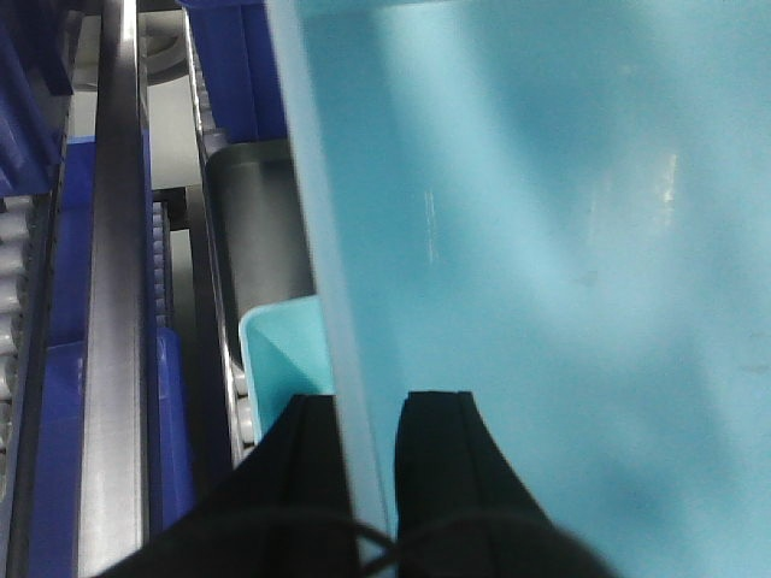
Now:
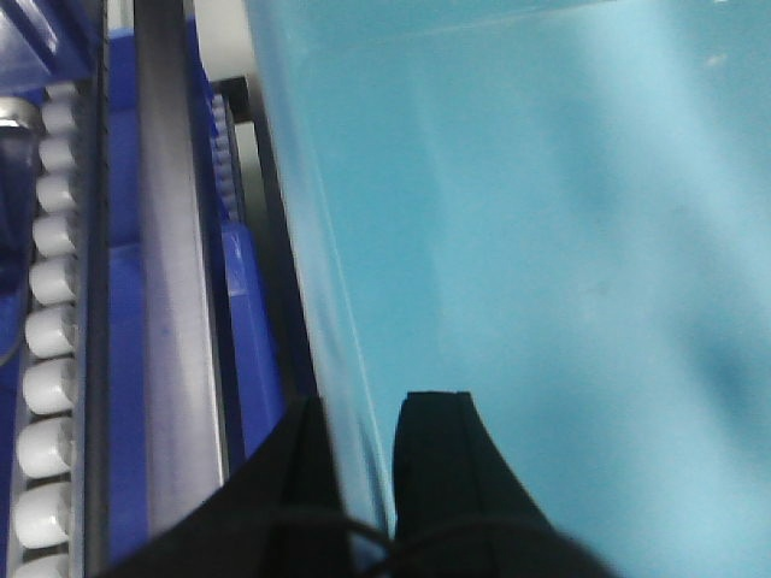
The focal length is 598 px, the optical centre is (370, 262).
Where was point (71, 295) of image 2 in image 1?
[8, 393]
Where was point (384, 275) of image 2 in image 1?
hidden
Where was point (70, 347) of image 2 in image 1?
[3, 444]
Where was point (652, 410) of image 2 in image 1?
hidden
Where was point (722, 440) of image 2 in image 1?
hidden
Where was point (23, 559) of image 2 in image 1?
out of view
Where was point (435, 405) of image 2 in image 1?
on the gripper
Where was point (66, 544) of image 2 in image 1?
out of view
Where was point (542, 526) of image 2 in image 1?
on the gripper
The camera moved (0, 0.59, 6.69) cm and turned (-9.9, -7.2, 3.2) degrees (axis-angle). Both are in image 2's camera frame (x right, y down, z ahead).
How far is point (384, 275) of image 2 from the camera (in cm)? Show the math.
Same point in image 1: hidden, so can't triangulate
Depth by eye ≈ 21.9 cm
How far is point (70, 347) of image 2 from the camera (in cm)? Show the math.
Same point in image 1: (3, 444)
Lens distortion: small
Corrected for the turn = (3, 444) rotated by (9.9, 7.2, -3.2) degrees = (117, 344)
Parallax in x = 117 − 70 = 47 px
Pixels from centre = 117 − 370 = -253 px
Depth = (focal length × move right − pixels from centre × move ahead) / parallax = (598 × 0 − (-253) × 6.69) / 47 = (0 − (-1692.57)) / 47 = 1692.57 / 47 = 36.0 cm
